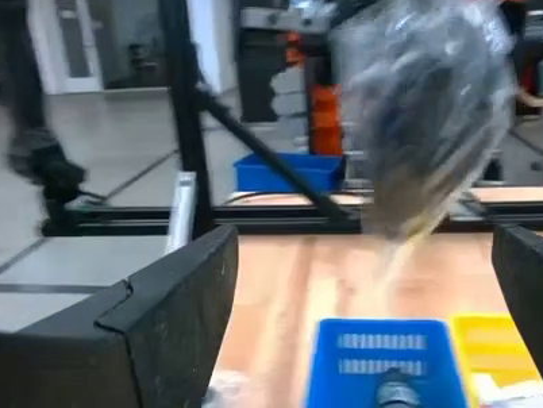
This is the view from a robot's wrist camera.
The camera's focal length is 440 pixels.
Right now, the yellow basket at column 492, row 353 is 34 centimeters from the gripper tips.
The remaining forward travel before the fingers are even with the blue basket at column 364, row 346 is 22 centimeters.
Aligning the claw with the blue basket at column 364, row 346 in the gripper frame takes 3 centimeters right and 23 centimeters down.
